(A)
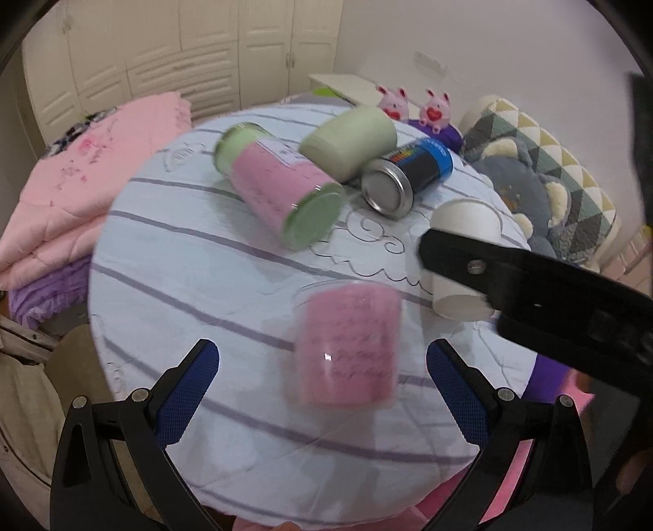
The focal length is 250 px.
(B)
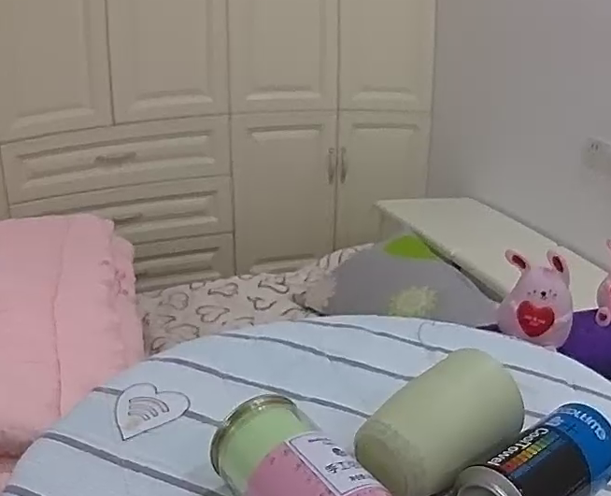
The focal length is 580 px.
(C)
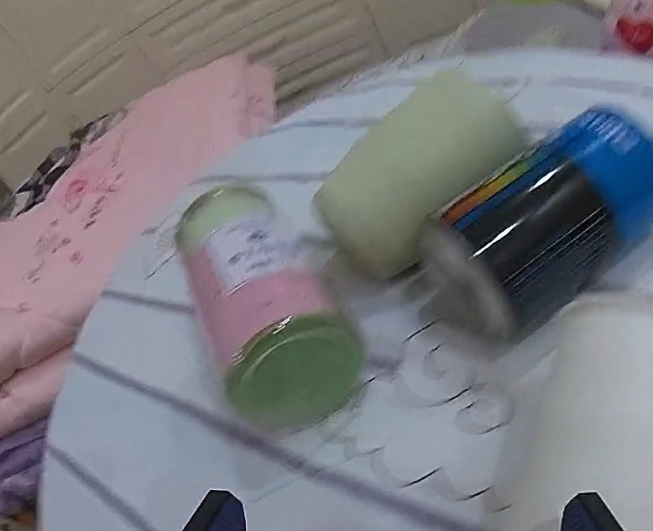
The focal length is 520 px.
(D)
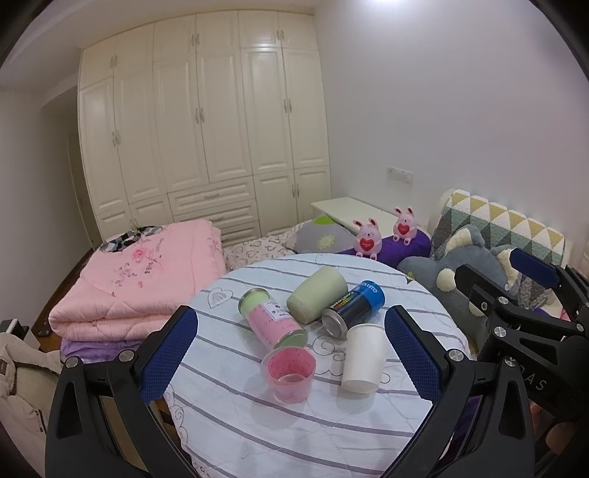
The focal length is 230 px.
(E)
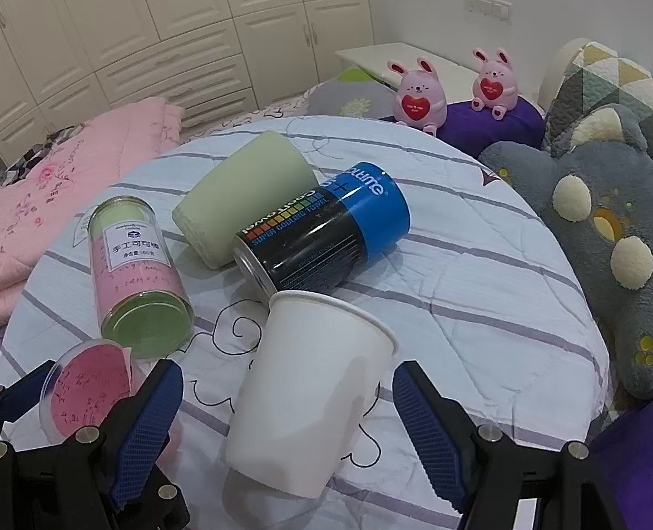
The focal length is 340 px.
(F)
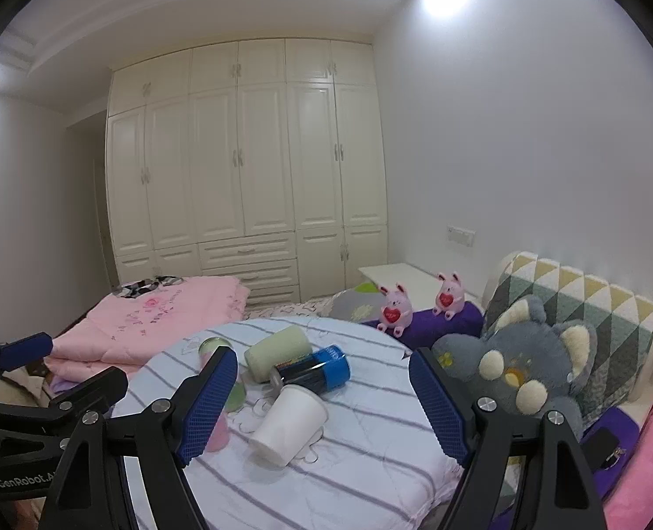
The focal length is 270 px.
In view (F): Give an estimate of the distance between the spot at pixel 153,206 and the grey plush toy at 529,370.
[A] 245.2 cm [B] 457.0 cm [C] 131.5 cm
A

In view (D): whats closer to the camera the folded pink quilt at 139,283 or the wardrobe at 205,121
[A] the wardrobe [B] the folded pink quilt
B

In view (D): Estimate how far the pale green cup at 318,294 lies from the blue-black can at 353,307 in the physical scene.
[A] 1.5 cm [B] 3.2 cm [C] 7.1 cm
C

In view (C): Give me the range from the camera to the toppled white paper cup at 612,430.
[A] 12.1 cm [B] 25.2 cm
A

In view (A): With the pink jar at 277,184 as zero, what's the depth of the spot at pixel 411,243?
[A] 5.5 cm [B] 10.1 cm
A

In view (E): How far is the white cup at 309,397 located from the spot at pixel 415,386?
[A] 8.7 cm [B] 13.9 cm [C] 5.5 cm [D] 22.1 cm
C

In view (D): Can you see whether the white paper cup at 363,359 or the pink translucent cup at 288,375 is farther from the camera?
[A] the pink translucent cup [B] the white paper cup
A

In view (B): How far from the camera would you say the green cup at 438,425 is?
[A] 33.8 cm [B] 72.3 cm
A

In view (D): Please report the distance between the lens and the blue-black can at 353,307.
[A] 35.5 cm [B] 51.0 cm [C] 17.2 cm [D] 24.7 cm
A

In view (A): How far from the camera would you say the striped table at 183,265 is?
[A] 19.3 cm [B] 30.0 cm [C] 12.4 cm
A

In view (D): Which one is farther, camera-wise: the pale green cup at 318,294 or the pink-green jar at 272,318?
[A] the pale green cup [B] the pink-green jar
A

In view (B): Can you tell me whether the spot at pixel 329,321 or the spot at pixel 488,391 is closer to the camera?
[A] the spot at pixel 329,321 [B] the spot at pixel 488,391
B

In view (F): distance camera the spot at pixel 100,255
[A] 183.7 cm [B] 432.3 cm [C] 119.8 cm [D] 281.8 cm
D

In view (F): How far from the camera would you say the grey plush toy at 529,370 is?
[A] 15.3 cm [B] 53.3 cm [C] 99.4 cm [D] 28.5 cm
B

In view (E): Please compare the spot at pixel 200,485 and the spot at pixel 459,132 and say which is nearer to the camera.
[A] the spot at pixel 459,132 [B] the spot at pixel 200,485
B

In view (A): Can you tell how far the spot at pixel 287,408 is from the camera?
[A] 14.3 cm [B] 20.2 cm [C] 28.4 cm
A

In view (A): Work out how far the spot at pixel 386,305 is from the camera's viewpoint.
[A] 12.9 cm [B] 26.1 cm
A

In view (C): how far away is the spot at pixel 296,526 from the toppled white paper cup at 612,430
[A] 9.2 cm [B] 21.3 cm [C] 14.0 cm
C

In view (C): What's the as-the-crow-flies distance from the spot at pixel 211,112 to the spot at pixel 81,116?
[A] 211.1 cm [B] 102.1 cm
B

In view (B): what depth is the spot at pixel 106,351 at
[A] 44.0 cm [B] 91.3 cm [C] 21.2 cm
B

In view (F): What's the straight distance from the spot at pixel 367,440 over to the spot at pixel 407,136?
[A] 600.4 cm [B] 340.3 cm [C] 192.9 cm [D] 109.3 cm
C

